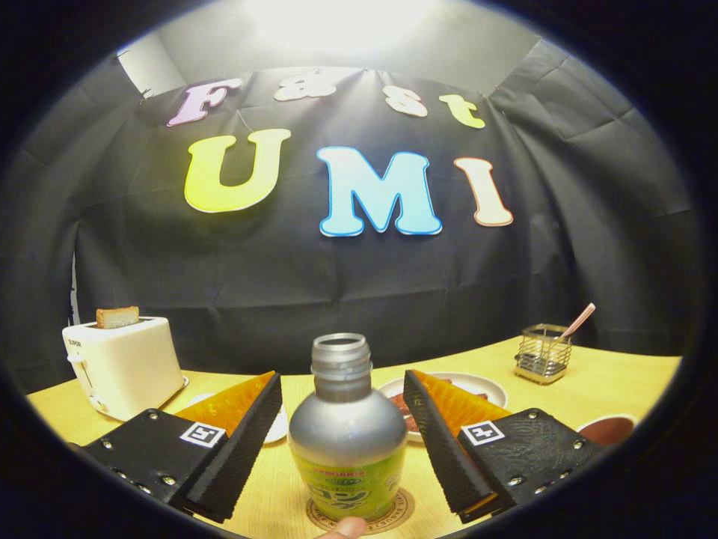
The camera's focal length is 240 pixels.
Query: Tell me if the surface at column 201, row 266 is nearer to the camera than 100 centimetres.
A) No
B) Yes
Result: B
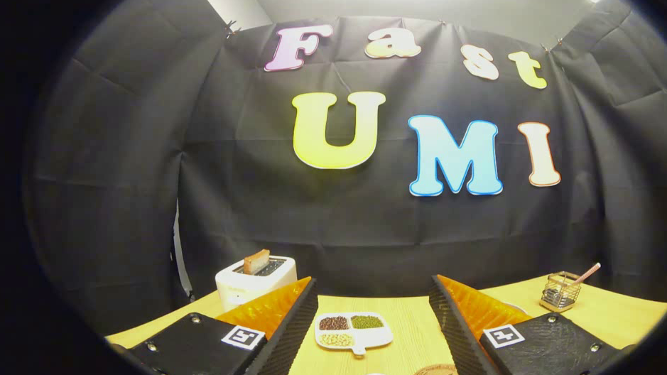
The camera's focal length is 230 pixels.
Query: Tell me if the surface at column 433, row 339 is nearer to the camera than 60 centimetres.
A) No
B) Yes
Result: B
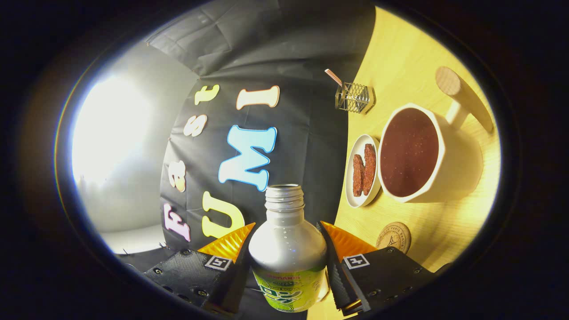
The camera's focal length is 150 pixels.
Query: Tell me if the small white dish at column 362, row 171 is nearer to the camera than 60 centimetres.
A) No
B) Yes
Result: B
